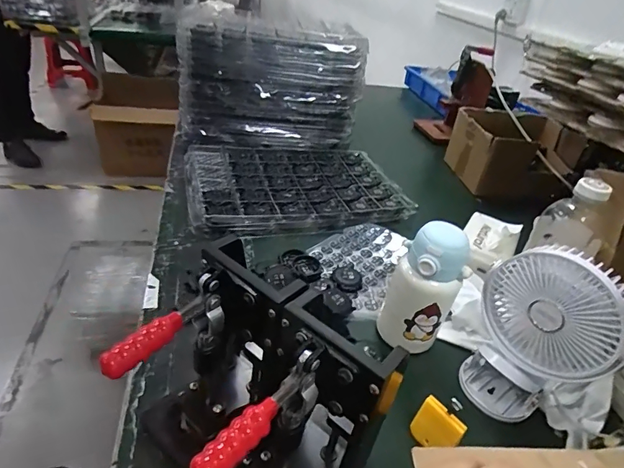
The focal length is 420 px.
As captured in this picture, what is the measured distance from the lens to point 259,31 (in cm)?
98.9

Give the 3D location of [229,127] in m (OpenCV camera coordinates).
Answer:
(-0.208, -0.268, 1.048)

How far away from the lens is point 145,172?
7.123 feet

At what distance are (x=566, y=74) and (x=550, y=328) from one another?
0.54m

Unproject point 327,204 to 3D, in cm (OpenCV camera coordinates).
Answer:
(3.1, -5.9, 83.5)

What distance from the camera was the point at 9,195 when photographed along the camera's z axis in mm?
2198

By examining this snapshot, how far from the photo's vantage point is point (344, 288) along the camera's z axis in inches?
25.41

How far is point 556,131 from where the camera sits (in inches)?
44.13

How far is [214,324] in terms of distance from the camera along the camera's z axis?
34.3 centimetres

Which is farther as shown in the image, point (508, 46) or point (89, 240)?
point (89, 240)

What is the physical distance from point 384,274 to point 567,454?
0.40 m

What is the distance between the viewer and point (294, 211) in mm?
809

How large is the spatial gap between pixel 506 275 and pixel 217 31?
868 mm

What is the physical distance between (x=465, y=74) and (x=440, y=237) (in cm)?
96.2

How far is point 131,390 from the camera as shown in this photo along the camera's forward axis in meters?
0.47

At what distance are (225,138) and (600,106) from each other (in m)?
0.80

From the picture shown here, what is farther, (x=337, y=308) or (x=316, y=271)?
(x=316, y=271)

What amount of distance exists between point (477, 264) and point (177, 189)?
594mm

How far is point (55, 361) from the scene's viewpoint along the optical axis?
138.7 cm

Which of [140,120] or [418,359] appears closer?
[418,359]

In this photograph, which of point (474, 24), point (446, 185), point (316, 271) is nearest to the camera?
point (316, 271)

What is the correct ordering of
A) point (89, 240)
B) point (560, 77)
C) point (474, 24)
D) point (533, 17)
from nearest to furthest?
point (560, 77) → point (533, 17) → point (89, 240) → point (474, 24)

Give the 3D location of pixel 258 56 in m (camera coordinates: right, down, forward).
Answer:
(-0.124, -0.414, 0.967)
